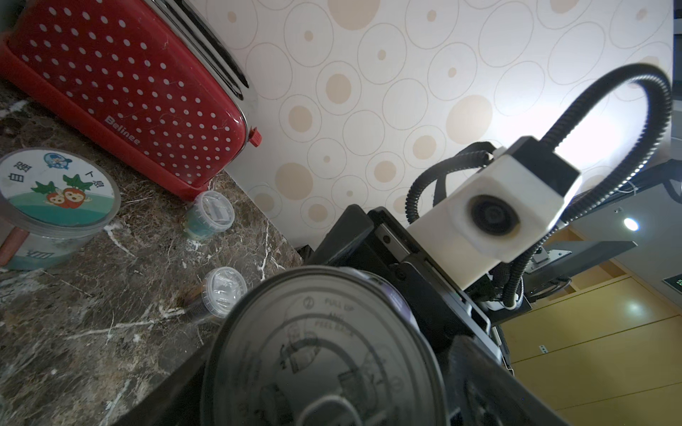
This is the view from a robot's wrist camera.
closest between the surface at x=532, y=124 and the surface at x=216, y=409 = surface at x=216, y=409
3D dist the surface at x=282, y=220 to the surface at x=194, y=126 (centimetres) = 41
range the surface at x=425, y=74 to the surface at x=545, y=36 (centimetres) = 24
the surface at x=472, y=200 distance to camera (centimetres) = 11
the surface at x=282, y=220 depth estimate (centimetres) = 72
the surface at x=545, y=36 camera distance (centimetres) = 49
